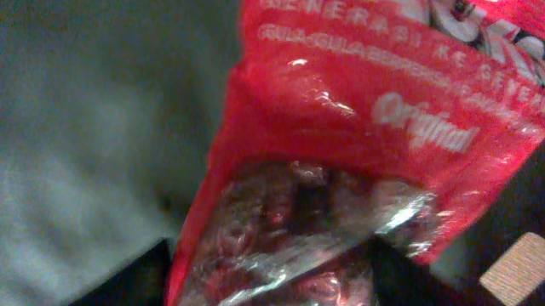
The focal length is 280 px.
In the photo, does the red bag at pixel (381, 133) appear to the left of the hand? No
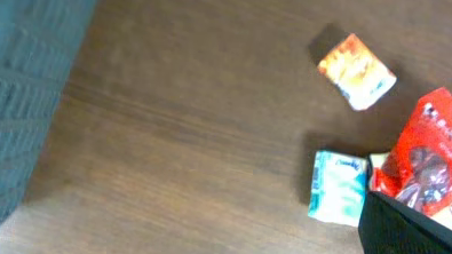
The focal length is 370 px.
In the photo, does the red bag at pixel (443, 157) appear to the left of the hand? No
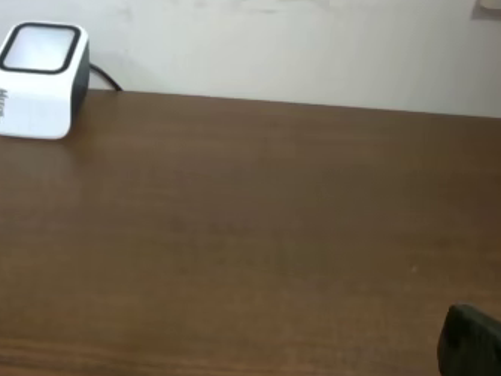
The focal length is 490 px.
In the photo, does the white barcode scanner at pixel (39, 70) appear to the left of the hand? Yes
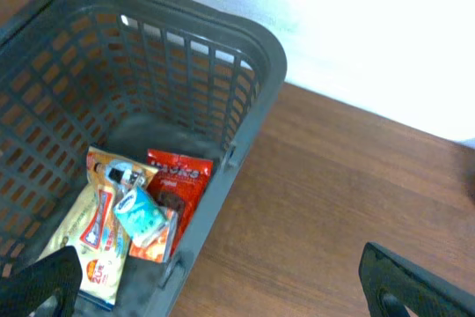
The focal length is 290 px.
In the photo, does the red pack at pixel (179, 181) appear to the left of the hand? Yes
